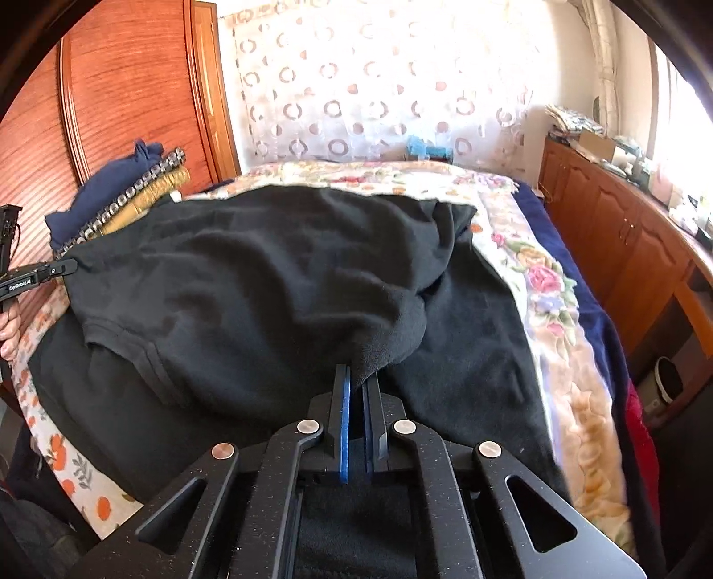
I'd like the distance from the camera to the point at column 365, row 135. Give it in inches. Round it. ~67 in.
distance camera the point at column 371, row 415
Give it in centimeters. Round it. ~8 cm.
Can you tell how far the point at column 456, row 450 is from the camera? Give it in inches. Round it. ~3 in.
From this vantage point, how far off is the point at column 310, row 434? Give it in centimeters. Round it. ~7 cm.
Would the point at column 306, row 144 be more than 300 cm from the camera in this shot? No.
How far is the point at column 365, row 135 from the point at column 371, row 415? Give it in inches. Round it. ~80 in.
